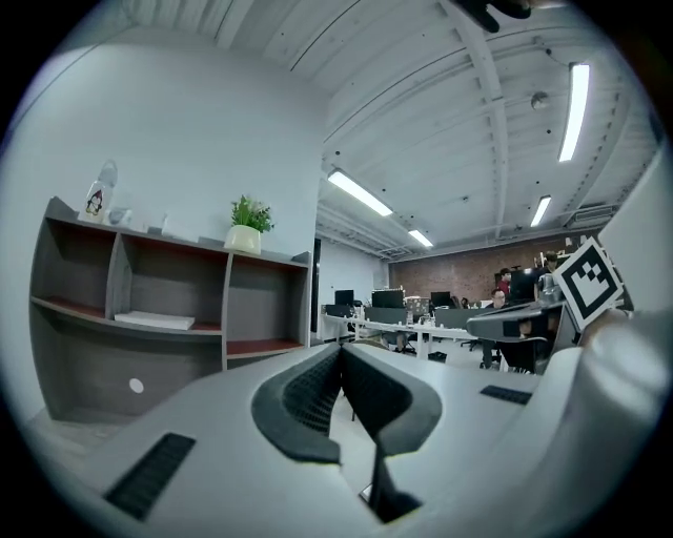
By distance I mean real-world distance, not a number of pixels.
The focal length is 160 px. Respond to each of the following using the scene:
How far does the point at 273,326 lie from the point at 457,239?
4862 mm

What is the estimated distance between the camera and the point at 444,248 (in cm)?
396.1

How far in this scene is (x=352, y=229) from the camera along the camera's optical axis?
362.4 cm

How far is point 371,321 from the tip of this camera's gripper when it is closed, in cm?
257.5

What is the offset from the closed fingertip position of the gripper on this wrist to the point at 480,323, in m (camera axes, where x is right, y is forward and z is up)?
(0.169, 0.040, -0.014)

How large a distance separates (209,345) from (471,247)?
16.582 ft

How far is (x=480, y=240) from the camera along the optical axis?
3301 millimetres

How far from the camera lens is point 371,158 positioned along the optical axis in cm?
169.5

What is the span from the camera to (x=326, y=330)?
3.483m

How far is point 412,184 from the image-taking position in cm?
207.4

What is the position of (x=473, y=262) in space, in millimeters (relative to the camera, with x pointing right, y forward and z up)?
(3564, 3363, 156)

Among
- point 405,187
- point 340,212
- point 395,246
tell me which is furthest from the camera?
point 395,246

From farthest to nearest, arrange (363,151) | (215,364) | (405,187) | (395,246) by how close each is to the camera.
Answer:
(395,246), (405,187), (363,151), (215,364)

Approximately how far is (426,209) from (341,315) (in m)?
2.625

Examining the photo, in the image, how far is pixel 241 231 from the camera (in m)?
0.391

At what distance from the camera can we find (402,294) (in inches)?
86.73

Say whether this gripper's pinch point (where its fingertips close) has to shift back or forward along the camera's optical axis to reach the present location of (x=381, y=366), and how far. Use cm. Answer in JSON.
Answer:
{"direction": "back", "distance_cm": 3.8}

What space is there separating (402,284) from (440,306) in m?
1.330

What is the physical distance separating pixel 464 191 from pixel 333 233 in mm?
2764

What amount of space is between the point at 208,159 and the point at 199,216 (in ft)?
0.768

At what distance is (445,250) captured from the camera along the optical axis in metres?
3.913

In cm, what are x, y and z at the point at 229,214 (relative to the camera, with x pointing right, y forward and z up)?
(-36.6, 47.1, 18.4)

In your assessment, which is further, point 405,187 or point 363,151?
point 405,187

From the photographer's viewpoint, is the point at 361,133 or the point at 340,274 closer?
the point at 361,133

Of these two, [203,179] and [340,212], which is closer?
[203,179]

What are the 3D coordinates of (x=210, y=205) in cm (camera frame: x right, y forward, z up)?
(-41.7, 42.7, 20.9)

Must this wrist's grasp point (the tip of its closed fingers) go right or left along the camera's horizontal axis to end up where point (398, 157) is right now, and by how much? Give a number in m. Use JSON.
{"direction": "right", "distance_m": 0.742}
